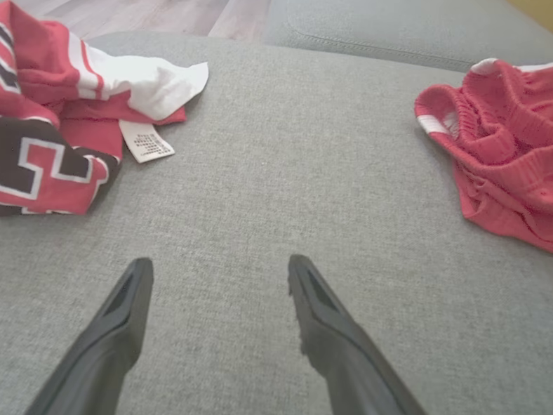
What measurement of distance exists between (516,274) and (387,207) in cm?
6.9

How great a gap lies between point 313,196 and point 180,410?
0.425 ft

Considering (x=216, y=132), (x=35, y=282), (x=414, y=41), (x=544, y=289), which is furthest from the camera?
(x=414, y=41)

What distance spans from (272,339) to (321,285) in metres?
0.07

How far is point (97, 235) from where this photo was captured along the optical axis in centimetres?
16.0

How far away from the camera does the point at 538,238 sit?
197 mm

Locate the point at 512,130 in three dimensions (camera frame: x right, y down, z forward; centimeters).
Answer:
(13.8, -4.5, 22.6)

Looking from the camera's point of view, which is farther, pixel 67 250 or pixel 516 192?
pixel 516 192

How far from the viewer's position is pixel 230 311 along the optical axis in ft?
0.48

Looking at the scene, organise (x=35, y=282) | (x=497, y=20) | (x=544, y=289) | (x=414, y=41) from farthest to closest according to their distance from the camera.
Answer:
1. (x=497, y=20)
2. (x=414, y=41)
3. (x=544, y=289)
4. (x=35, y=282)

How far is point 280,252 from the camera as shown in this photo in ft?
0.56

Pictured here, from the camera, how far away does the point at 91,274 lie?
14.7 cm

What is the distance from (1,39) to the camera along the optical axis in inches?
5.19

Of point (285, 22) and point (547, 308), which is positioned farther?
point (285, 22)

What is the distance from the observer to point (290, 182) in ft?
0.68

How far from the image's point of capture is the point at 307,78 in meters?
0.32

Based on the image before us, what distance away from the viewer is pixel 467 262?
18.6 cm

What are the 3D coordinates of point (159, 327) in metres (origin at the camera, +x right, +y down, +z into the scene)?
(-0.049, 0.051, 0.136)

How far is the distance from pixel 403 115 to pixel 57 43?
0.24 metres

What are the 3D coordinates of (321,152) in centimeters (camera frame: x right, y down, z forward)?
(2.8, -3.6, 23.4)

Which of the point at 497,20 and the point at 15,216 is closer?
the point at 15,216

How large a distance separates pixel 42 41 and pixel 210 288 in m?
0.16

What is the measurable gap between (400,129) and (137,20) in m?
1.58
